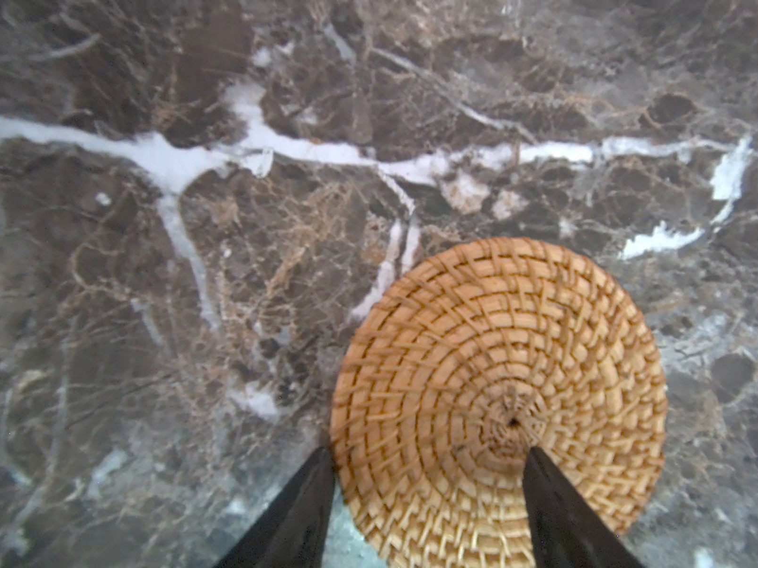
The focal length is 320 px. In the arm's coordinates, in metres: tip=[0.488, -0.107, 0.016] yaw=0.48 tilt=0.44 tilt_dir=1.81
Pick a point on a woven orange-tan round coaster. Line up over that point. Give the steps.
Woven orange-tan round coaster: pixel (503, 356)
Spot straight below the gripper: (423, 466)
Offset right in the image: about 0.024 m
Offset up in the image: about 0.030 m
Image right, in the arm's axes = (cos(yaw), sin(yaw)) = (cos(0.48), sin(0.48)) = (0.887, 0.462)
Image up, in the arm's axes = (-sin(yaw), cos(yaw)) = (-0.462, 0.887)
Move = offset right * image right + offset up * image up = 0.024 * (0.887, 0.462) + 0.030 * (-0.462, 0.887) = (0.007, 0.038) m
Target = tip + move = (0.488, -0.107) + (0.007, 0.038) = (0.495, -0.069) m
Distance to move = sqrt(0.007^2 + 0.038^2) = 0.039 m
Lined up before moving (within 0.02 m)? 0.039 >= 0.02, so no
